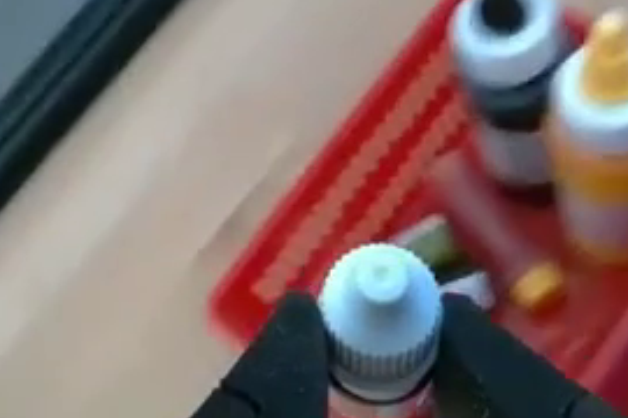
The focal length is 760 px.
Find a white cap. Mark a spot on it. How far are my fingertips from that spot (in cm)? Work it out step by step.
Where the fingertips would meet: at (381, 322), depth ≈ 11.0 cm
White cap: at (380, 291), depth ≈ 8.8 cm
Forward = object depth - fingertip depth = 8.8 - 11.0 = -2.2 cm
Right of the fingertips ≈ -0.2 cm
Down from the fingertips ≈ -0.7 cm
Straight-line distance = sqrt(forward^2 + right^2 + down^2) = sqrt((-2.2)^2 + (-0.2)^2 + (-0.7)^2) = 2.3 cm
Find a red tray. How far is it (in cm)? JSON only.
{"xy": [354, 198], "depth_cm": 27.3}
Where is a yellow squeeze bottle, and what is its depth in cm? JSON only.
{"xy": [612, 112], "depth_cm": 18.3}
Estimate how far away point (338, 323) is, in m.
0.092
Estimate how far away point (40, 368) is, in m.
0.332
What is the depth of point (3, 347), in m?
0.344
